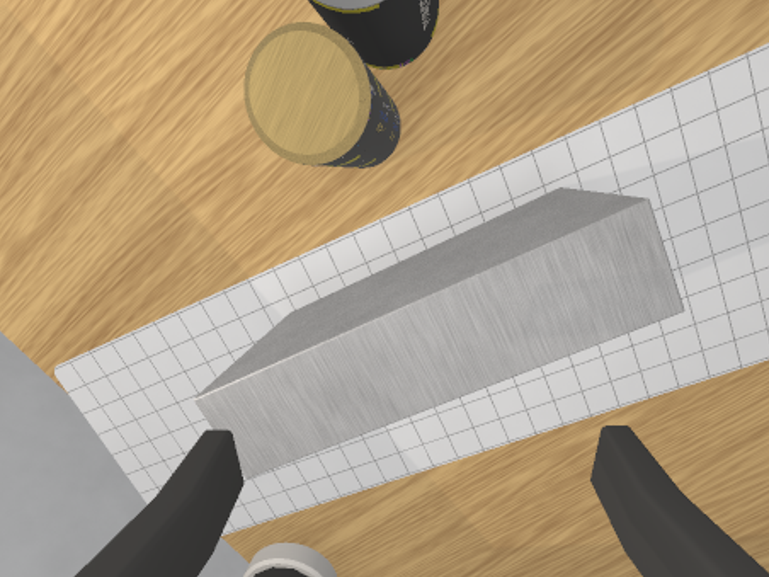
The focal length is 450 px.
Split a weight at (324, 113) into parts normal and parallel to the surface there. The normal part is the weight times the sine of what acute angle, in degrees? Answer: 90°
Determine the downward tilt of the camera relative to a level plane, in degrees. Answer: 74°
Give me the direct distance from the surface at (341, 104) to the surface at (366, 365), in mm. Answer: 110 mm
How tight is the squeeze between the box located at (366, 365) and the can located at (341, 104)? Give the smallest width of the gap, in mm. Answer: 67 mm
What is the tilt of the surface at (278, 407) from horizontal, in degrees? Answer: 0°
